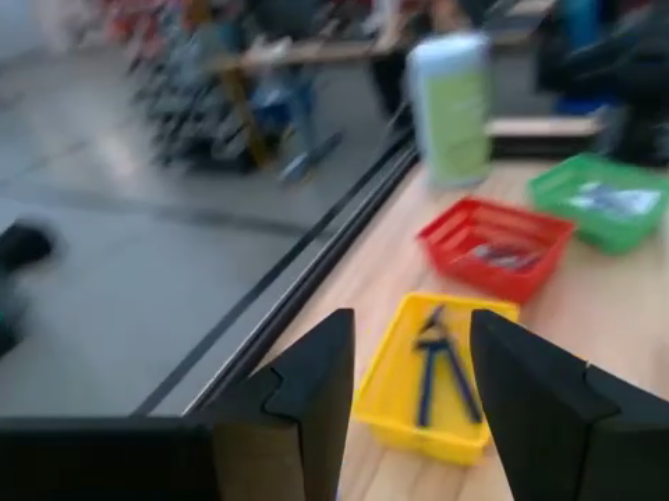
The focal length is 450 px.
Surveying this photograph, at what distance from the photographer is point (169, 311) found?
2.136 meters

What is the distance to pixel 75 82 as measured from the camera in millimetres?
5179

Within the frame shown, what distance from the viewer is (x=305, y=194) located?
109.55 inches

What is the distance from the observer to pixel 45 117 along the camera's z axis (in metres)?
5.444

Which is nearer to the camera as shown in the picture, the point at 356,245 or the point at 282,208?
the point at 356,245

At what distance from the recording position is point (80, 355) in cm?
201.7

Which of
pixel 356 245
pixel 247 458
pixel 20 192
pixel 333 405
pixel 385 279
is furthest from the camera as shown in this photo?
pixel 20 192

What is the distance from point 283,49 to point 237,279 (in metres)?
1.235

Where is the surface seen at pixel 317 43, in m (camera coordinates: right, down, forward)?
(-0.084, -1.063, 2.336)

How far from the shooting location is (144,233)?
9.320 ft

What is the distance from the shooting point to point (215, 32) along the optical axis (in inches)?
100.05

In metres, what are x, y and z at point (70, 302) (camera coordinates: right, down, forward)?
(-1.326, 0.265, 2.387)

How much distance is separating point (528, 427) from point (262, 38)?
112.93 inches

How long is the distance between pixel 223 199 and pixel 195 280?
0.841 metres

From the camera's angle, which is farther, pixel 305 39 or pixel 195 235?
pixel 195 235

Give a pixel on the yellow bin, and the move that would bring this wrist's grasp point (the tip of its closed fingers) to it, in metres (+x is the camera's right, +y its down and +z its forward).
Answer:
[399,404], offset (0.042, 0.126, 0.313)

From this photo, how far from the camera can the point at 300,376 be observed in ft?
0.238

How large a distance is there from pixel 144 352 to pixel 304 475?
2.055 meters
